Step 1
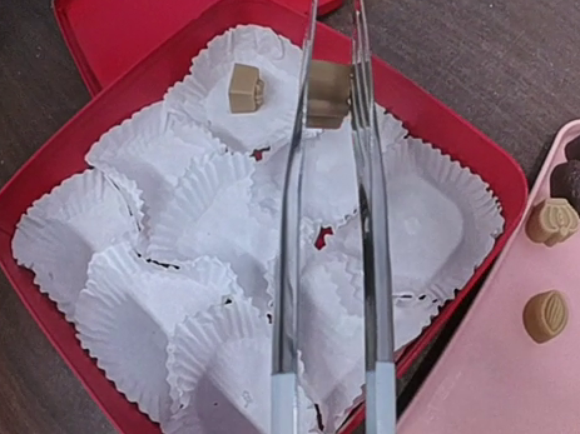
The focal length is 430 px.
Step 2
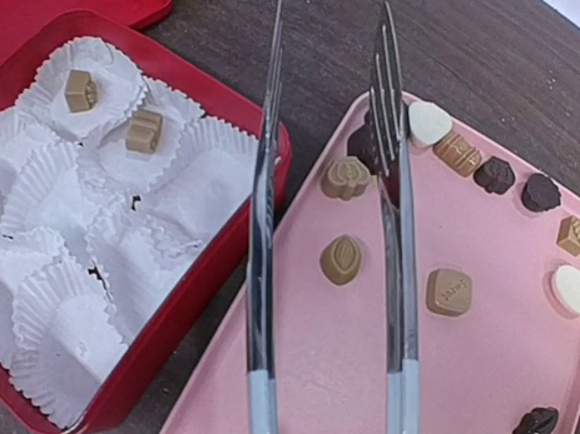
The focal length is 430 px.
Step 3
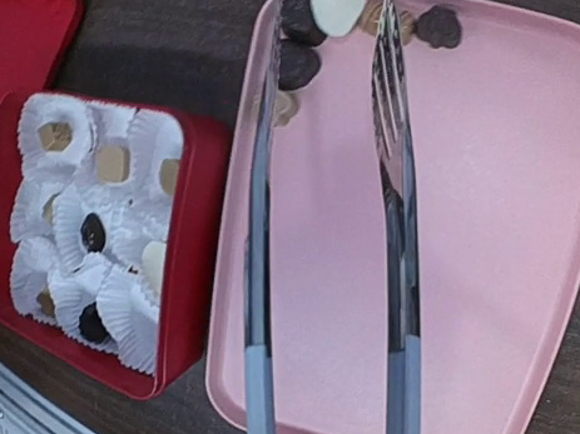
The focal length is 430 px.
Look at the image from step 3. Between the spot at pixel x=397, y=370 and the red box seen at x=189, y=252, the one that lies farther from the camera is the red box seen at x=189, y=252.
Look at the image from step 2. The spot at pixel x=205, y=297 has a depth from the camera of 207 millimeters.
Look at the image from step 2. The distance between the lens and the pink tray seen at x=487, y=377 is 219 millimeters.
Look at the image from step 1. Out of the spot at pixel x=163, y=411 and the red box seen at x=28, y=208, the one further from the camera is the red box seen at x=28, y=208.
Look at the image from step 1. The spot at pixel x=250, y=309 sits 182 millimeters from the camera.
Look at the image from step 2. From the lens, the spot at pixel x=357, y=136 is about 261 millimeters away.
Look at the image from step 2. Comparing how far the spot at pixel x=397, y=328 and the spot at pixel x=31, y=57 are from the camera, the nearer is the spot at pixel x=397, y=328.
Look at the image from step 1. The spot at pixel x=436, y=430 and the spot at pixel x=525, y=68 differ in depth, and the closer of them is the spot at pixel x=436, y=430.
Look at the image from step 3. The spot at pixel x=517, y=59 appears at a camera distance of 211 millimeters.
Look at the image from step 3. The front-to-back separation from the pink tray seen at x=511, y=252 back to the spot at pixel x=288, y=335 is 48 millimeters.
